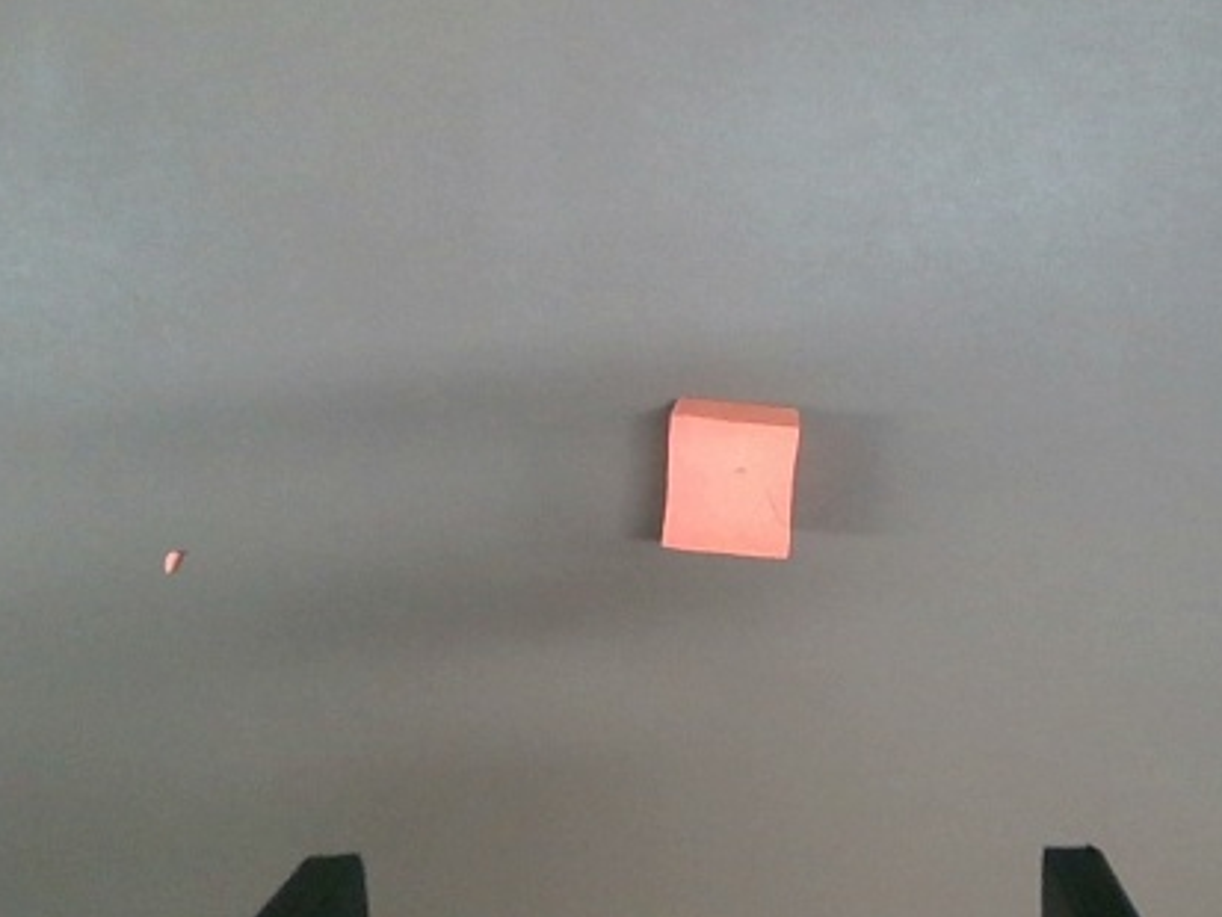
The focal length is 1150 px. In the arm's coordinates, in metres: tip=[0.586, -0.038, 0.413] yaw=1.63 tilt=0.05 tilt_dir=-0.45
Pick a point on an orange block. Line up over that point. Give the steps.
Orange block: at (732, 448)
Where the gripper would land: (770, 456)
Offset right in the image: about -0.017 m
Offset up in the image: about 0.004 m
Image right, in the arm's axes = (cos(yaw), sin(yaw)) = (cos(1.63), sin(1.63)) = (-0.059, 0.998)
Image up, in the arm's axes = (-sin(yaw), cos(yaw)) = (-0.998, -0.059)
Move = offset right * image right + offset up * image up = -0.017 * (-0.059, 0.998) + 0.004 * (-0.998, -0.059) = (-0.003, -0.017) m
Goal = tip + move = (0.586, -0.038) + (-0.003, -0.017) = (0.583, -0.055) m
Length of the move = sqrt((-0.003)^2 + (-0.017)^2) = 0.017 m
Lined up already (within 0.02 m)? 0.017 < 0.02, so yes
